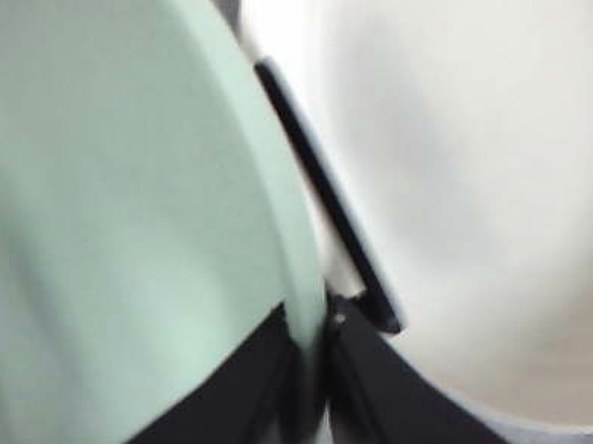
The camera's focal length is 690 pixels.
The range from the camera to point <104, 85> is 17.1 cm.
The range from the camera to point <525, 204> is 23.3 cm.
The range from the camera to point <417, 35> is 23.6 cm.
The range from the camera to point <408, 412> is 9.2 cm.
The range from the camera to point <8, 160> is 21.5 cm.
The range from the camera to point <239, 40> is 25.6 cm.
